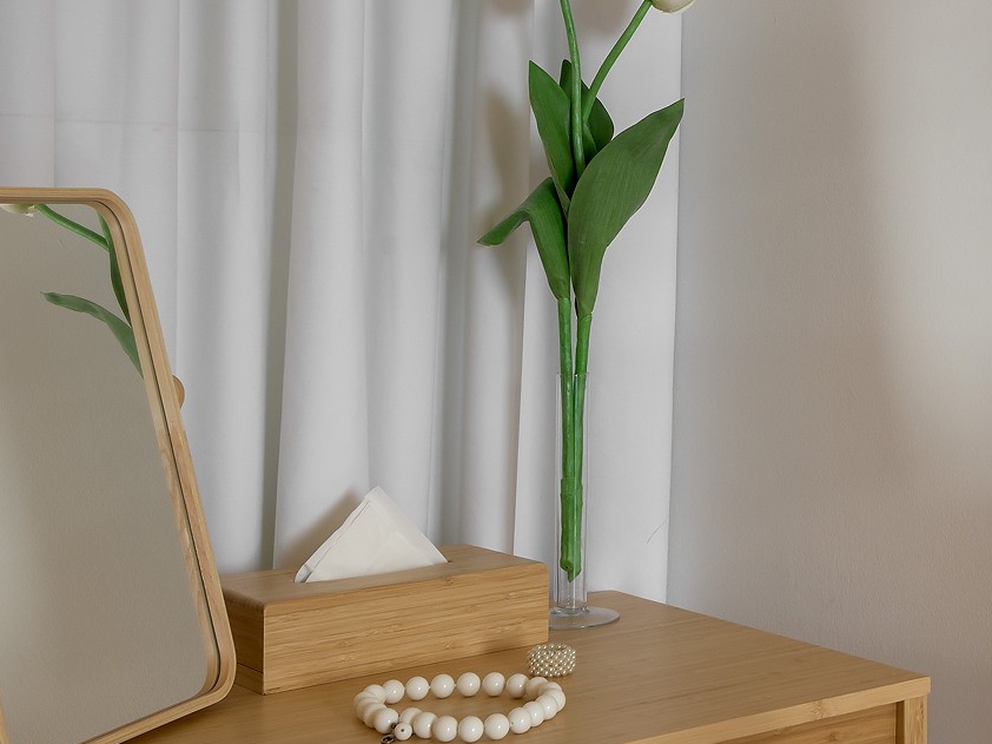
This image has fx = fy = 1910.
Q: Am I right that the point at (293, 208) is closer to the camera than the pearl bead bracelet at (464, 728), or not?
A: No.
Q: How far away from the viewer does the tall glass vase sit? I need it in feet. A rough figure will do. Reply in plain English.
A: The range from the camera to the tall glass vase is 5 feet.
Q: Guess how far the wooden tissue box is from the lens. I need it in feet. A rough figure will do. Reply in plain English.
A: The wooden tissue box is at a depth of 4 feet.
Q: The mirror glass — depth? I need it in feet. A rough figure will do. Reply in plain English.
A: The depth at the mirror glass is 4 feet.
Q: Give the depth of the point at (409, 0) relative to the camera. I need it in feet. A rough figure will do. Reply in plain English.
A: Seen from the camera, the point at (409, 0) lies at a depth of 5 feet.
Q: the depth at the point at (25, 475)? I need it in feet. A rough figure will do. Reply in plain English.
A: The camera is separated from the point at (25, 475) by 4 feet.
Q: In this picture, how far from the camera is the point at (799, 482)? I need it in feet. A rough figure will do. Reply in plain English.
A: By my estimate, the point at (799, 482) is 5 feet from the camera.
